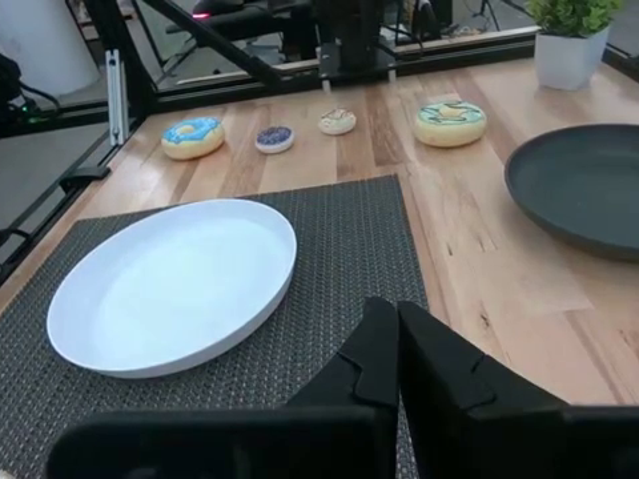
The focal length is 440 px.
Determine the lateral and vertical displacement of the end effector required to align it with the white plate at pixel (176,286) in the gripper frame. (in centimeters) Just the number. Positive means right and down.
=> [-15.8, 10.4]
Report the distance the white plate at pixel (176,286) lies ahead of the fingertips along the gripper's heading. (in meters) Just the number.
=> 0.226
